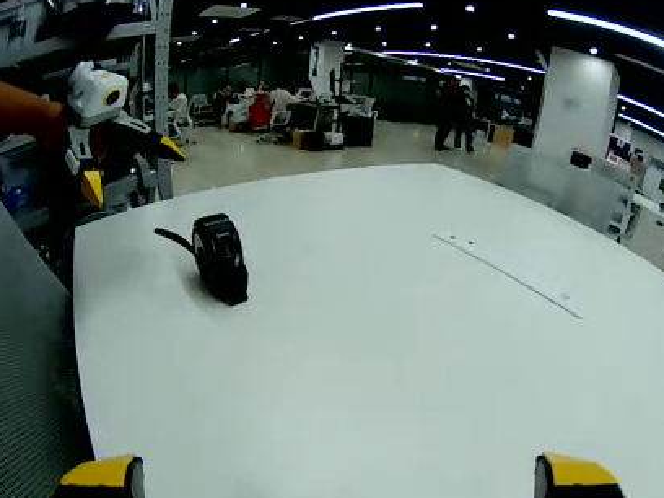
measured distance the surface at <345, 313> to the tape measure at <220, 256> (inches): 6.1
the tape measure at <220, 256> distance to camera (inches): 14.5
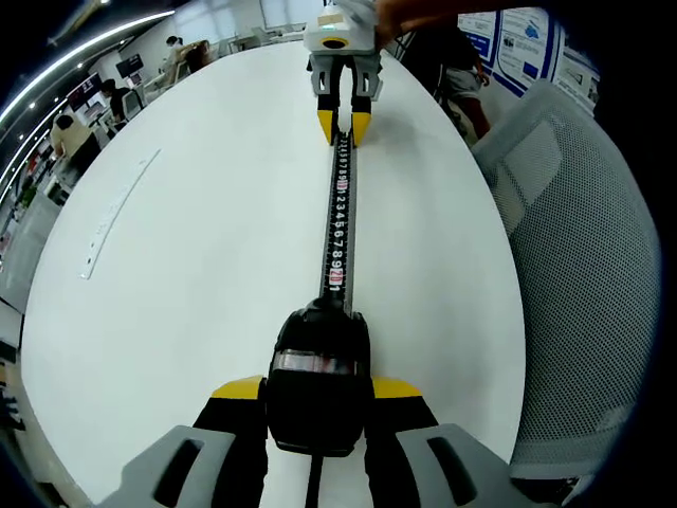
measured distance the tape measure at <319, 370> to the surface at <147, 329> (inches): 8.2
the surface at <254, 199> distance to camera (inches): 9.1
